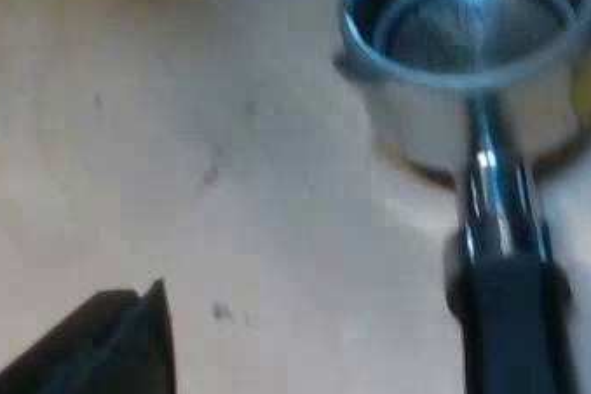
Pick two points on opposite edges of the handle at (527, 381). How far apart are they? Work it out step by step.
Physical size: about 2.0 cm
Edges: (466, 386), (572, 378)
Size in the image = sqrt((572 - 466)^2 + (386 - 378)^2) = 106 px
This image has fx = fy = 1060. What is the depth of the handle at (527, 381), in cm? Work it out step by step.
Depth = focal length * physical size / size in the image = 1060 * 2.0 / 106 = 20.0 cm
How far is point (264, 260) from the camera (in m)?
0.250
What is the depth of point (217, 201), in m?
0.260
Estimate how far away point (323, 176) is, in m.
0.262
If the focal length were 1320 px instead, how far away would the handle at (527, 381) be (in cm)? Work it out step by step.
Depth = focal length * physical size / size in the image = 1320 * 2.0 / 106 = 24.9 cm
